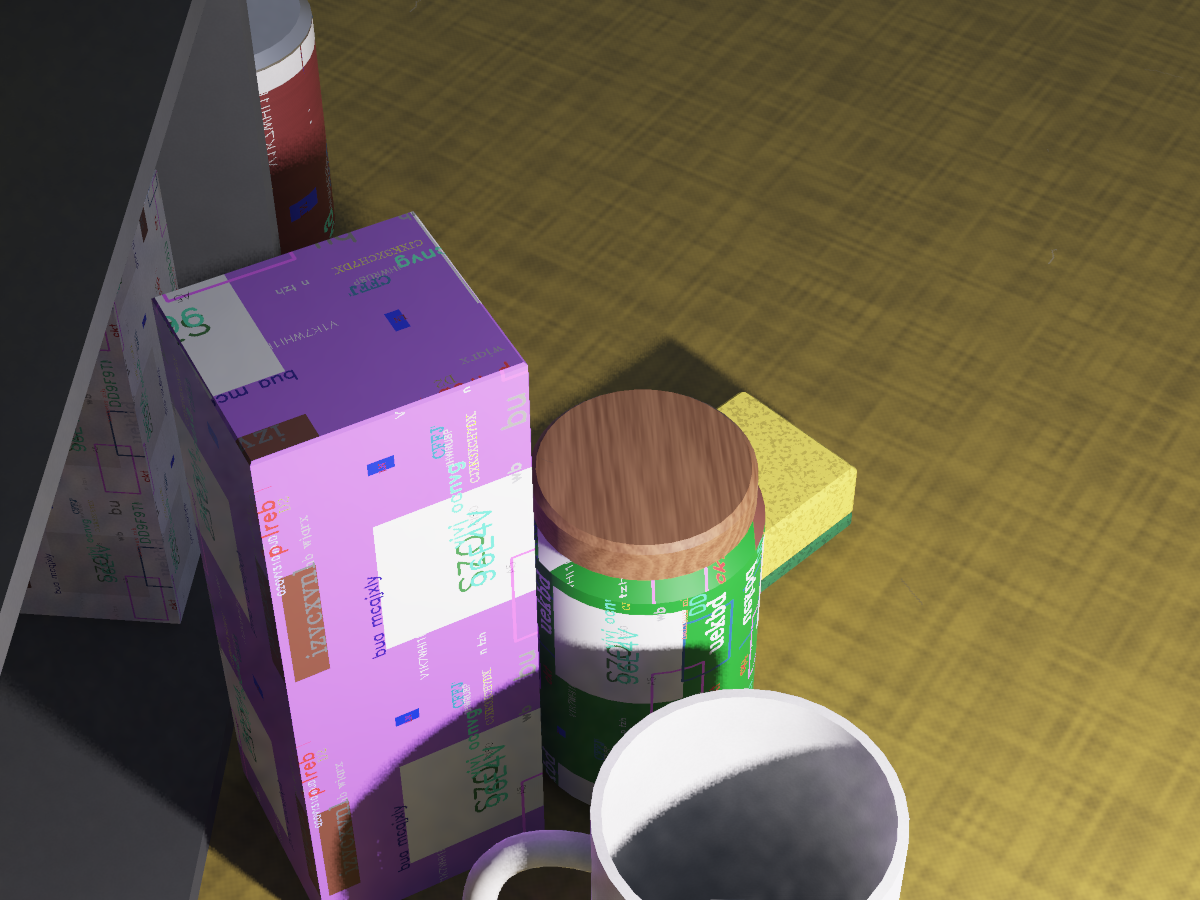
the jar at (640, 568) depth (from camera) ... 642mm
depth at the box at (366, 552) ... 591mm
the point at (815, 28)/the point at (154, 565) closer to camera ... the point at (154, 565)
